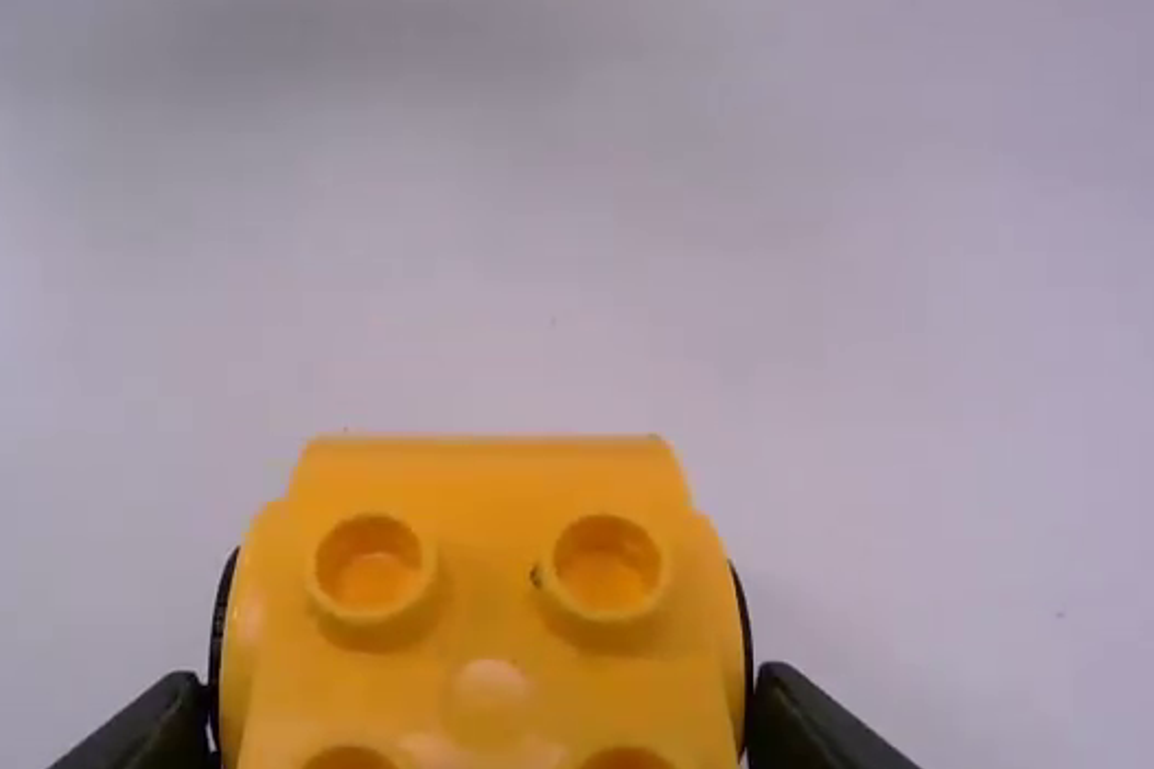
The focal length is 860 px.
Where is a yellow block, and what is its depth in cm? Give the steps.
Position in the image: (485, 653)
Endpoints: (222, 680), (745, 680)
Apparent size = 745 - 222 = 523 px
Actual size ~ 5.3 cm
Distance from the camera = focal length * actual size / apparent size = 860 * 5.3 / 523 = 8.7 cm
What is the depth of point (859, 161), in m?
0.206
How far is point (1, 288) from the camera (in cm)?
17.1
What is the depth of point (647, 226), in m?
0.187
